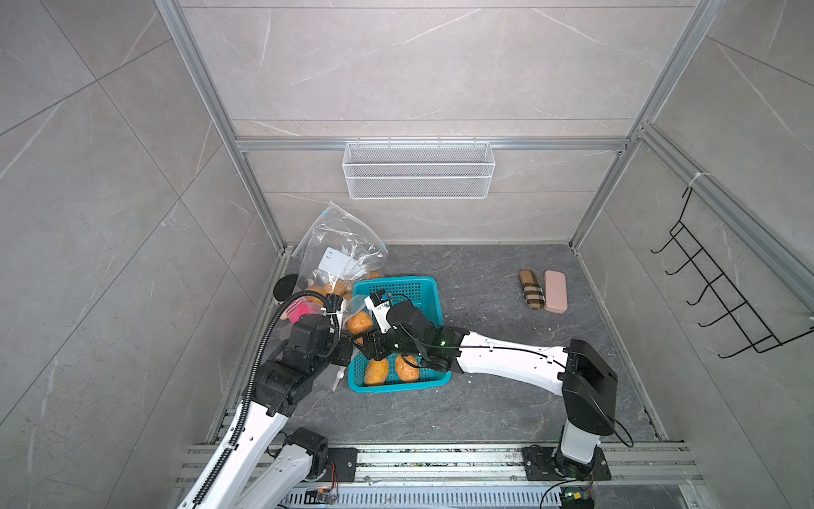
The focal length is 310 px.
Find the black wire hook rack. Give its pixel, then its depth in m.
(760, 339), 0.597 m
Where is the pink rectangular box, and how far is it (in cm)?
(556, 301), 103.1 cm
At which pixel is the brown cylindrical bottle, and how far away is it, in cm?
(533, 293), 104.8 cm
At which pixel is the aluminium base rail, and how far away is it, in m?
(423, 476), 0.743 m
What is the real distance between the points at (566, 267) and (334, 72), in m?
0.996
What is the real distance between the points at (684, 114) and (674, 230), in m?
0.294
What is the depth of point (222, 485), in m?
0.405
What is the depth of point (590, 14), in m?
0.717
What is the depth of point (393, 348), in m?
0.663
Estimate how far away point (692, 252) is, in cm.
75.7
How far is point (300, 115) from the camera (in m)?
0.882
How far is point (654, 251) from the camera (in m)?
0.836
